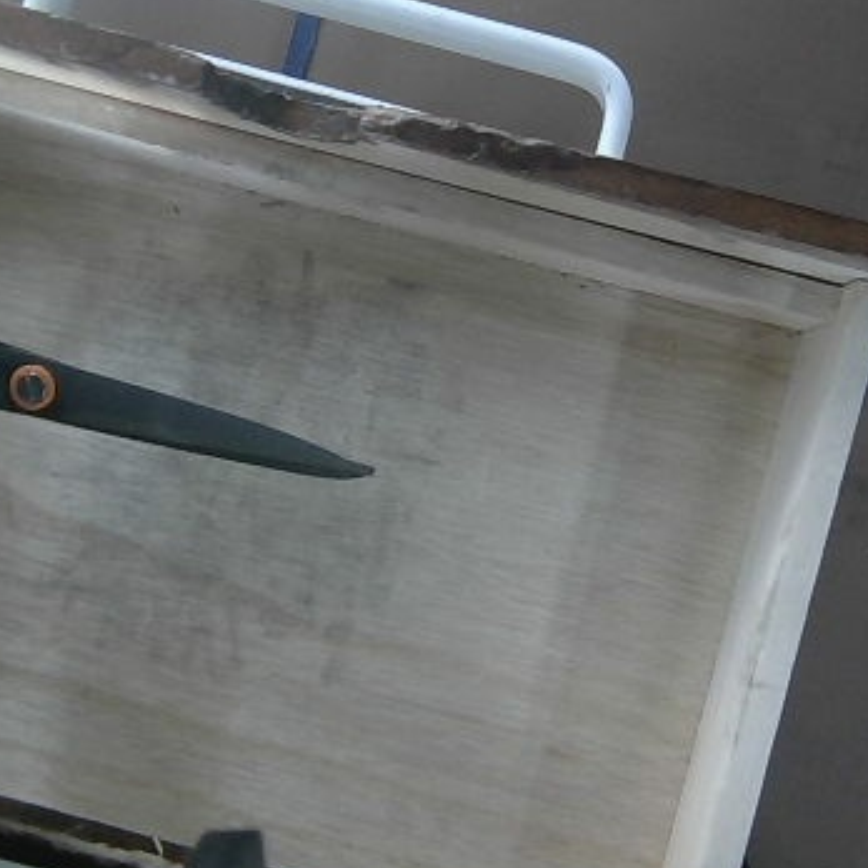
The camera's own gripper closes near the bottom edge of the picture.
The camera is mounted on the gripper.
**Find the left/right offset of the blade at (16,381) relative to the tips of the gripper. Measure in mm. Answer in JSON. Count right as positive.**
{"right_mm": -113}

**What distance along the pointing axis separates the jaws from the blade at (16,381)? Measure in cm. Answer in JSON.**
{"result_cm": 7.3}

